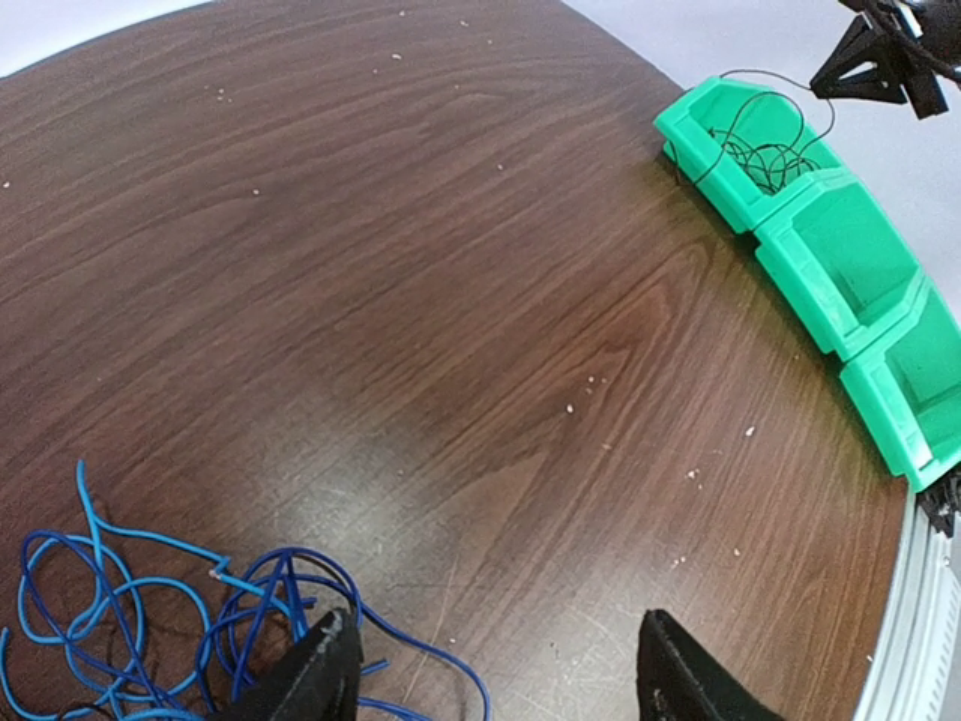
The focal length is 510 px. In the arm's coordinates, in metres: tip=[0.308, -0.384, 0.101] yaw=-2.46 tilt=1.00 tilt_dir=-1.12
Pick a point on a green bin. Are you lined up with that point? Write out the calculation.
Green bin: pixel (898, 394)
Spot straight below the gripper: (416, 638)
Error right in the image ~ 0.326 m
Error up in the image ~ 0.136 m
Image right, in the arm's axes = (cos(yaw), sin(yaw)) = (cos(-2.46), sin(-2.46)) = (-0.777, -0.630)
Image up, in the arm's axes = (-sin(yaw), cos(yaw)) = (0.630, -0.777)
Move = error right * image right + error up * image up = 0.326 * (-0.777, -0.630) + 0.136 * (0.630, -0.777) = (-0.168, -0.311) m
Target = tip + move = (0.308, -0.384) + (-0.168, -0.311) = (0.140, -0.695) m
Length of the move = sqrt((-0.168)**2 + (-0.311)**2) = 0.353 m
Lined up (within 0.02 m)? 0.353 >= 0.02, so no
